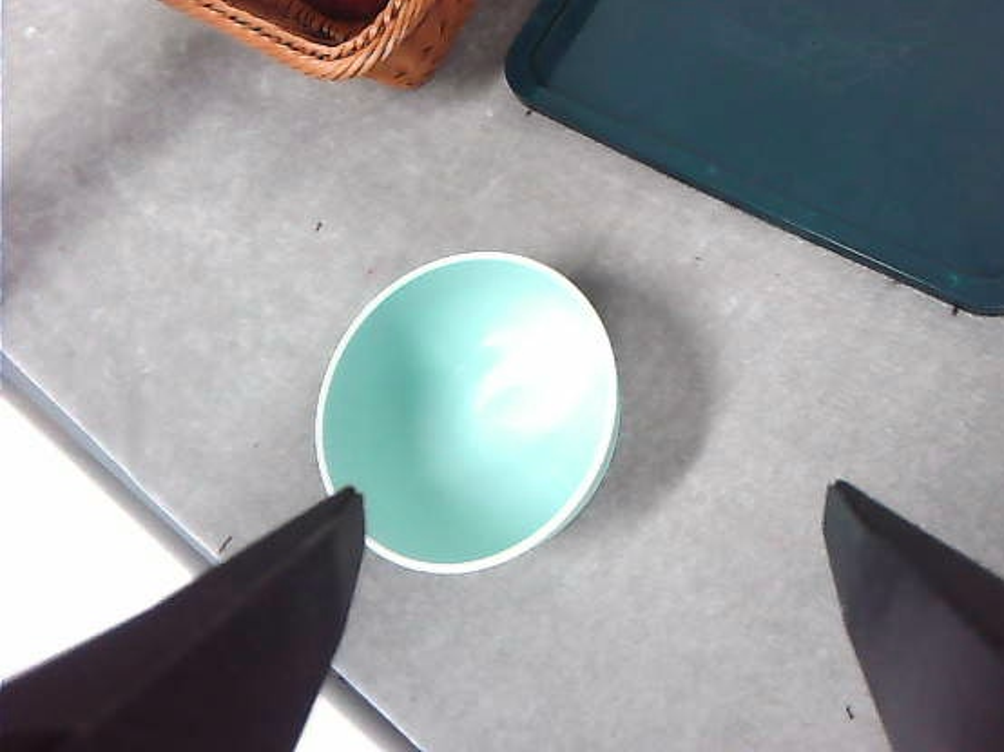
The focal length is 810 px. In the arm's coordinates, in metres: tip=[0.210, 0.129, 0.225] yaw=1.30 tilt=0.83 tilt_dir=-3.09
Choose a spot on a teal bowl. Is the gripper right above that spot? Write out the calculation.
Teal bowl: at (468, 408)
Spot straight below the gripper: (774, 604)
Offset right in the image ≈ -0.127 m
Offset up in the image ≈ 0.082 m
Image right, in the arm's axes = (cos(yaw), sin(yaw)) = (cos(1.30), sin(1.30)) = (0.267, 0.964)
Image up, in the arm's axes = (-sin(yaw), cos(yaw)) = (-0.964, 0.267)
Move = offset right · image right + offset up · image up = -0.127 · (0.267, 0.964) + 0.082 · (-0.964, 0.267) = (-0.113, -0.101) m
Target = tip + move = (0.210, 0.129) + (-0.113, -0.101) = (0.097, 0.028) m
Length of the move = √((-0.113)² + (-0.101)²) = 0.152 m
Lined up (within 0.02 m)? 0.152 ≥ 0.02, so no
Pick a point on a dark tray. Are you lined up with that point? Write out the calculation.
Dark tray: at (852, 73)
Spot straight below the gripper: (774, 604)
Offset right in the image ≈ 0.052 m
Offset up in the image ≈ 0.217 m
Image right, in the arm's axes = (cos(yaw), sin(yaw)) = (cos(1.30), sin(1.30)) = (0.267, 0.964)
Image up, in the arm's axes = (-sin(yaw), cos(yaw)) = (-0.964, 0.267)
Move = offset right · image right + offset up · image up = 0.052 · (0.267, 0.964) + 0.217 · (-0.964, 0.267) = (-0.195, 0.108) m
Target = tip + move = (0.210, 0.129) + (-0.195, 0.108) = (0.015, 0.237) m
Length of the move = √((-0.195)² + 0.108²) = 0.223 m
Lined up (within 0.02 m)? 0.223 ≥ 0.02, so no
